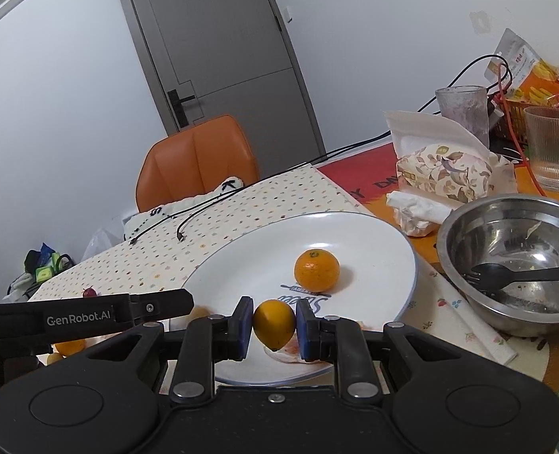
> What distance separates the spot at pixel (410,218) from the camera? Roughly is fine. Use a full sentence.
The spot at pixel (410,218) has a depth from the camera of 27cm.
> How far away does the spot at pixel (66,71) sit from the point where this was shot? Roughly is fine. Use a full sentence.
Relative to the camera, the spot at pixel (66,71) sits at a depth of 130cm.
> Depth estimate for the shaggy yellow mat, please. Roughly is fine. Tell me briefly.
I don't see a shaggy yellow mat.
> small yellow-orange fruit visible? True or false?
true
> Point to a tissue pack.
(443,173)
